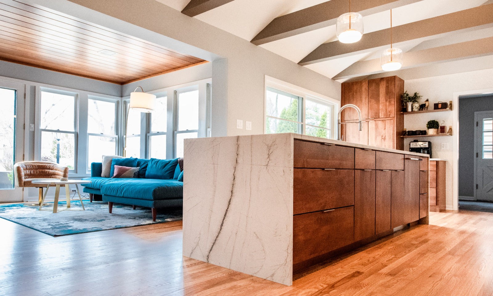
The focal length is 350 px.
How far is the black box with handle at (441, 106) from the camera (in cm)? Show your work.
Edges: (433, 105), (448, 105)
Actual size: about 24.3 cm
Size in pixels = 448 - 433 = 15 px
Distance = focal length * actual size / size in pixels = 350 * 24.3 / 15 = 567.0 cm
